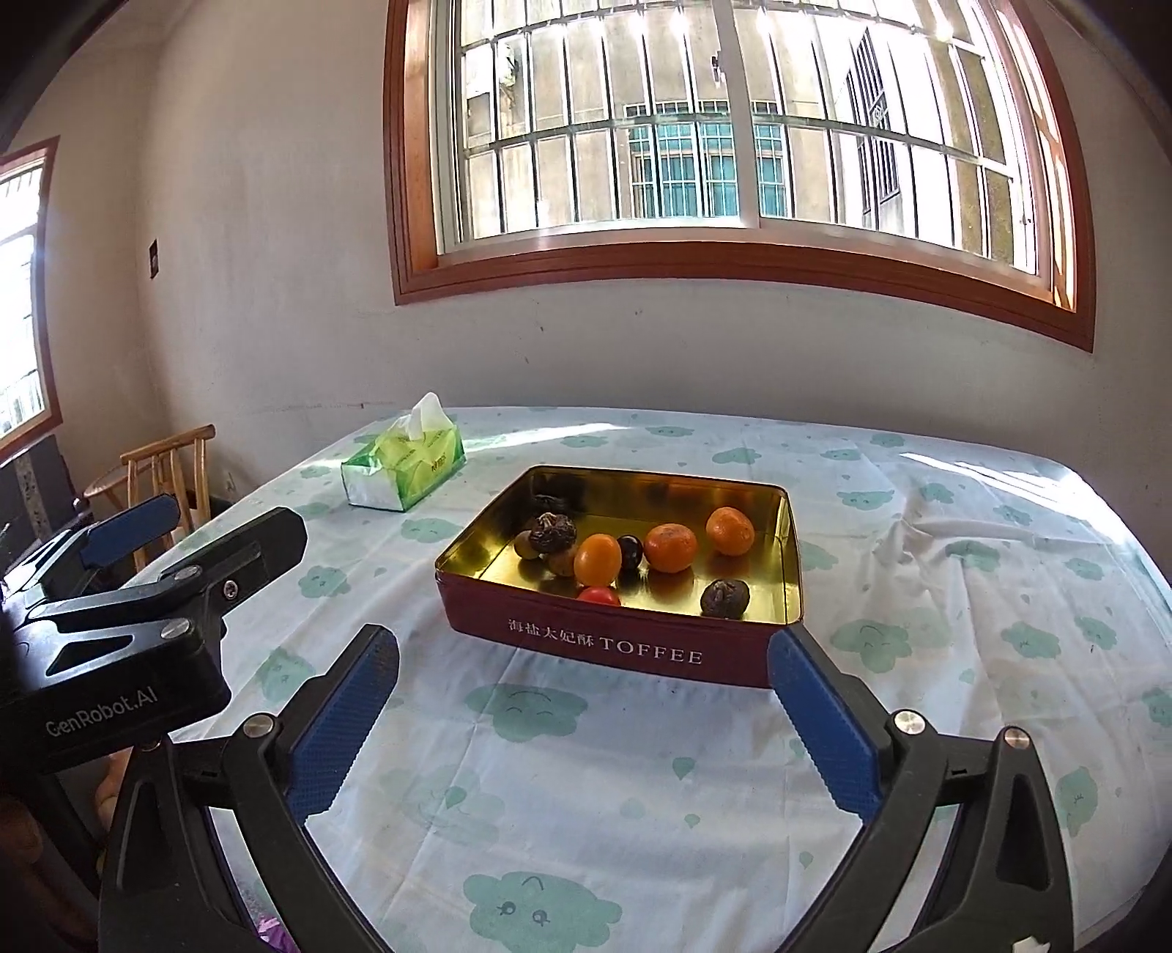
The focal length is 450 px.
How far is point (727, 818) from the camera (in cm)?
16.8
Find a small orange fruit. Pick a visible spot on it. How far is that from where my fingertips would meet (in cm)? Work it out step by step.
Where the fingertips would meet: at (588, 623), depth: about 12.9 cm
Small orange fruit: at (730, 531), depth: about 34.5 cm
Ahead = object depth - fingertip depth = 34.5 - 12.9 = 21.6 cm
Right of the fingertips: about 11.4 cm
Down from the fingertips: about -1.1 cm
Total distance = sqrt(ahead^2 + right^2 + down^2) = sqrt(21.6^2 + 11.4^2 + (-1.1)^2) = 24.4 cm
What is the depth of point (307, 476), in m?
0.58
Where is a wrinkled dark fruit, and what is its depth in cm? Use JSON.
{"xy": [726, 597], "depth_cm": 28.8}
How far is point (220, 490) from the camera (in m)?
1.69
